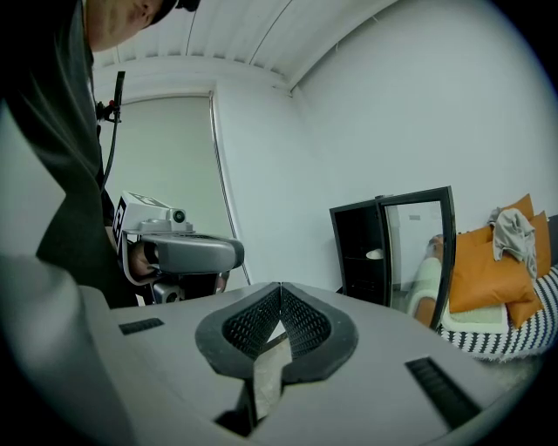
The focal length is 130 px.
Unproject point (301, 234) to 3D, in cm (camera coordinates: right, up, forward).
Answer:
(18.7, -13.3, 117.5)

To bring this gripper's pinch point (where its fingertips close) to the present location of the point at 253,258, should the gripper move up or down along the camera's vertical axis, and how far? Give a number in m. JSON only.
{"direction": "down", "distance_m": 0.228}

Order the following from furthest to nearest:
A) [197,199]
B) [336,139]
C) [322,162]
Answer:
[322,162] → [336,139] → [197,199]

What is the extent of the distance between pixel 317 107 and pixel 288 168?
96.7 cm

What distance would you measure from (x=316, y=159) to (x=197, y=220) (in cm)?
134.9

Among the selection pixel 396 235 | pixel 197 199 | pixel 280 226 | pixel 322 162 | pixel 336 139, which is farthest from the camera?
pixel 322 162

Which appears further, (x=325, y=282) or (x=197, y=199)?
(x=325, y=282)

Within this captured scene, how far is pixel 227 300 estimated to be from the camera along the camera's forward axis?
73mm

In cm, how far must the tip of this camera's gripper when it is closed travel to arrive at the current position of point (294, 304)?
2.9

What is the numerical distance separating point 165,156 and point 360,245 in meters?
1.708

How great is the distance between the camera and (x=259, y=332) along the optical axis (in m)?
0.079

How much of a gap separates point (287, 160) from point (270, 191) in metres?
0.386

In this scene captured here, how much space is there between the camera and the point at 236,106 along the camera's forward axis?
101.4 centimetres

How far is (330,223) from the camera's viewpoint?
137.5cm

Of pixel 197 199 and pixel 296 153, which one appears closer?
pixel 197 199

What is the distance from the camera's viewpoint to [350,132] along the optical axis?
1098 mm

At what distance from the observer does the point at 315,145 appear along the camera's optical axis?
1449 mm

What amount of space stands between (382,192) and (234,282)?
1.431 metres

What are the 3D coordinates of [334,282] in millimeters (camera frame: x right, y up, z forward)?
(588, -686, 1305)

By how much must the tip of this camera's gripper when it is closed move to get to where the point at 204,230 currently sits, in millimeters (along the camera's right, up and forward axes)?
(-525, -20, 739)

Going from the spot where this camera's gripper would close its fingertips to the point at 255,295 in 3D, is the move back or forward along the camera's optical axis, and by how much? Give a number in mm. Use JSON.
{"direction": "back", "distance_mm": 23}

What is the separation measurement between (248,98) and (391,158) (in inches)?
59.56

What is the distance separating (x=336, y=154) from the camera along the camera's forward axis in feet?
4.199

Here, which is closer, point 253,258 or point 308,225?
point 253,258

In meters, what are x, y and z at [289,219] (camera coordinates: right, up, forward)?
(0.073, 0.008, 1.132)

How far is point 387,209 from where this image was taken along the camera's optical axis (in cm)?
55.9

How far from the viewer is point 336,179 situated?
4.448 ft
